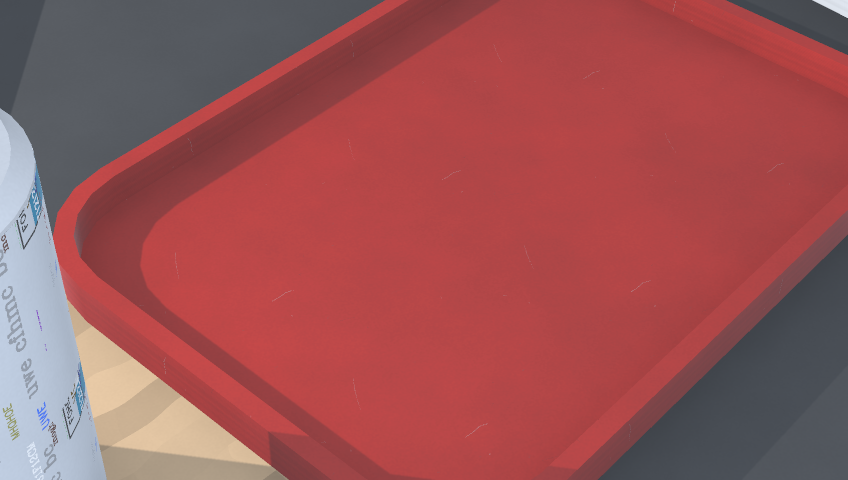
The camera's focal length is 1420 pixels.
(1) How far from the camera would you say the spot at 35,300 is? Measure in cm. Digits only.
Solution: 29.1
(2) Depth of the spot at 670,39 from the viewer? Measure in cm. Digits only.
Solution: 52.4
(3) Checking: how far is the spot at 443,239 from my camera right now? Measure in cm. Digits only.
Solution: 44.2
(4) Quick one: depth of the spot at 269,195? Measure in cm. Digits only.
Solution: 45.7
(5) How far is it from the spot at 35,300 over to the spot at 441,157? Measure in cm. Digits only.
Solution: 20.4
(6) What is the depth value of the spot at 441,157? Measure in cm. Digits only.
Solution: 47.2
